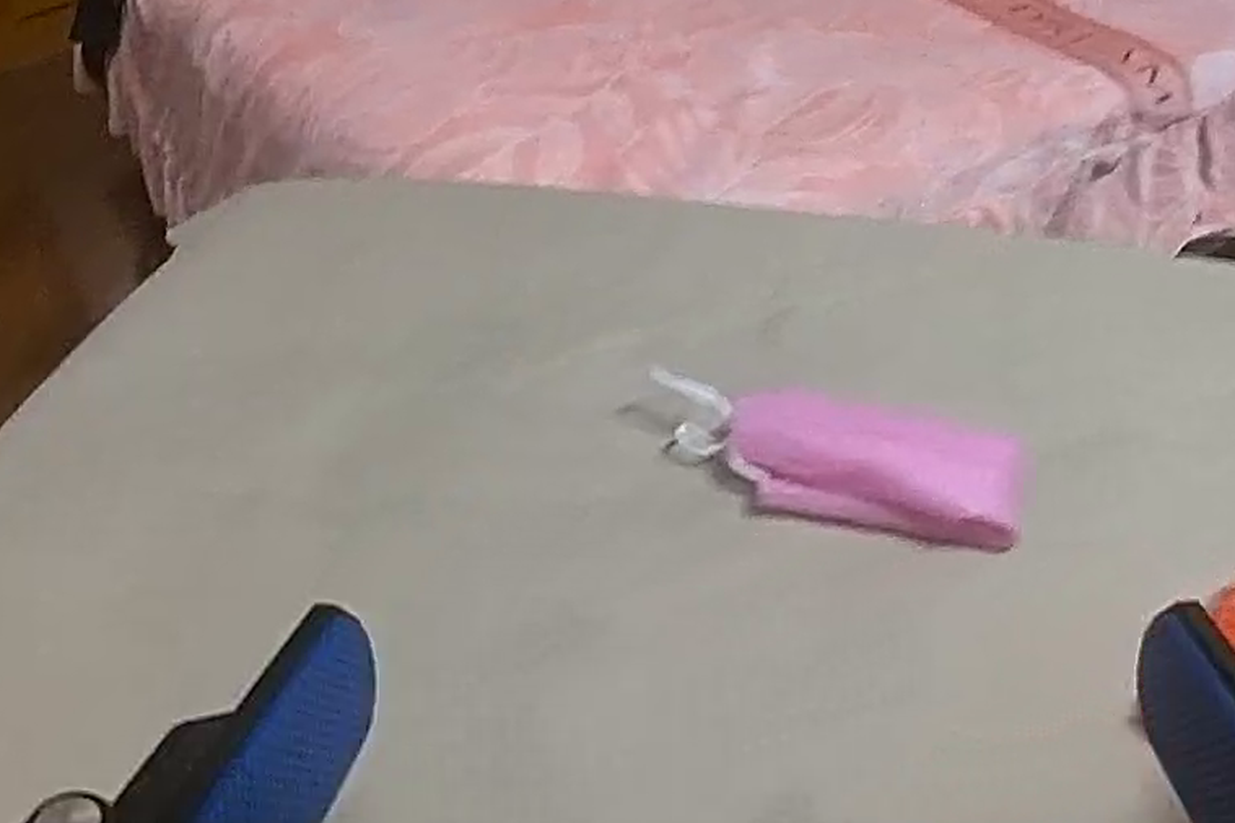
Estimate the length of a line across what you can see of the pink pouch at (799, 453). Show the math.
Physical span ~ 11.0 cm
Endpoints: (677, 432), (1020, 493)
Apparent span = sqrt((1020 - 677)**2 + (493 - 432)**2) = 348 px
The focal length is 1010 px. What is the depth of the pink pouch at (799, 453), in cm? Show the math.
Depth = focal length * physical span / apparent span = 1010 * 11.0 / 348 = 31.9 cm
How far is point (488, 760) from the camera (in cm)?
22.7
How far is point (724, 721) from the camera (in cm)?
24.1
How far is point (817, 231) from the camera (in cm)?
44.9
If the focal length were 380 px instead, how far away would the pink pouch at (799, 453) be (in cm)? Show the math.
Depth = focal length * physical span / apparent span = 380 * 11.0 / 348 = 12.0 cm
